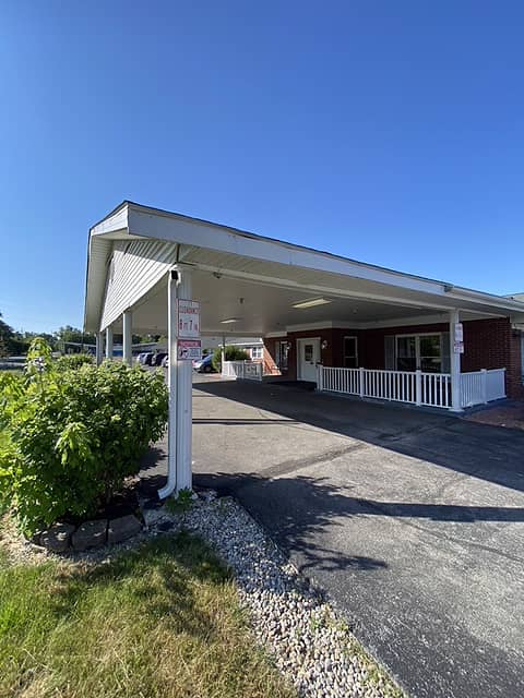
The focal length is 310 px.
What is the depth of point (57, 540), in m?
2.805
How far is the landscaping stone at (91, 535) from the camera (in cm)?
285.7
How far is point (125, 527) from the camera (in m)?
3.008
